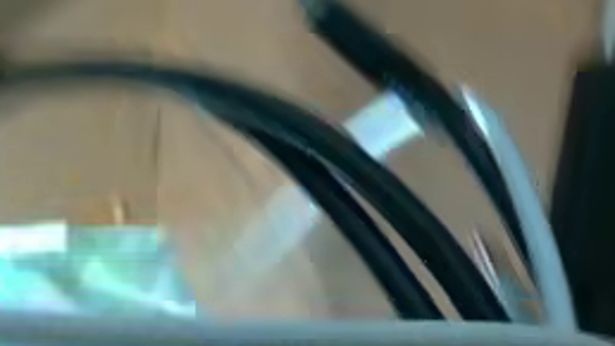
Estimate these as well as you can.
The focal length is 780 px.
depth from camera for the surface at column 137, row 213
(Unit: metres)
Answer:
1.036
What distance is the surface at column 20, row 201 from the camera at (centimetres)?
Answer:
97.8
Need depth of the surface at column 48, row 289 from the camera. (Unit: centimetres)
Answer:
104.4
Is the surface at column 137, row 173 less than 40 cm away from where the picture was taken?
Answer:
no
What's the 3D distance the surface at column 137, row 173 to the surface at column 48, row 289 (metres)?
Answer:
0.186
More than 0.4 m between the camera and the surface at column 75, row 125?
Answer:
yes
